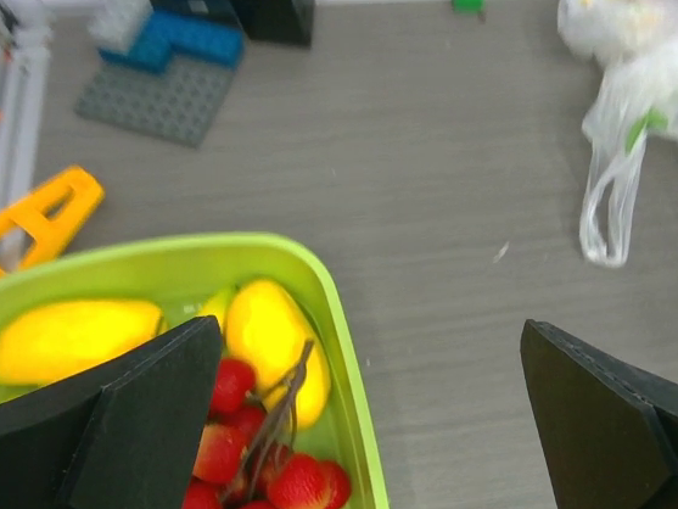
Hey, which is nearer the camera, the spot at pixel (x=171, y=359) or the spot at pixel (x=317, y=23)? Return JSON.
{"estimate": "spot at pixel (x=171, y=359)"}
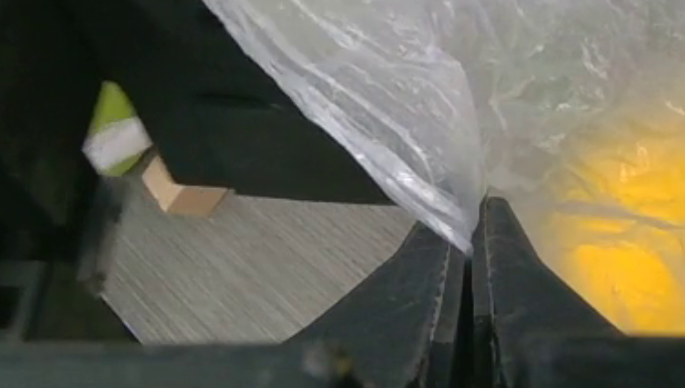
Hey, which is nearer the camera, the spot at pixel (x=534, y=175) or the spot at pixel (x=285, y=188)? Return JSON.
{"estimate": "spot at pixel (x=534, y=175)"}
